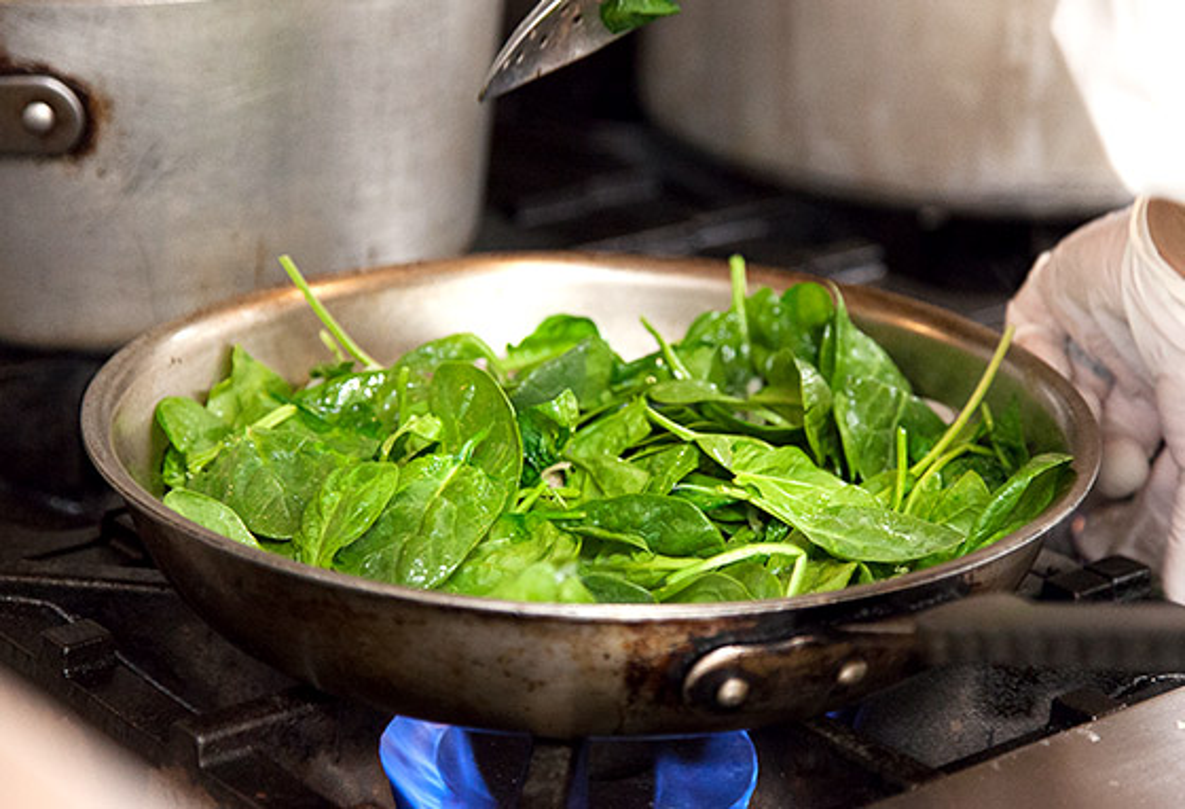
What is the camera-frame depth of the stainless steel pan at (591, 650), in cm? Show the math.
Edge pixels: (90, 463), (1099, 463)
True size across the view: about 29.6 cm
Size in pixels = 1099 - 90 = 1009 px
Focal length: about 3710 px
Distance from the camera = focal length * true size / size in pixels = 3710 * 29.6 / 1009 = 108.8 cm
